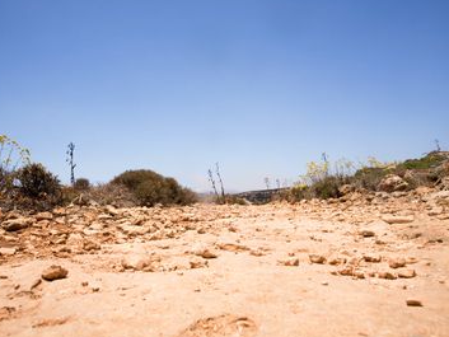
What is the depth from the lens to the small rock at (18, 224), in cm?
463.5
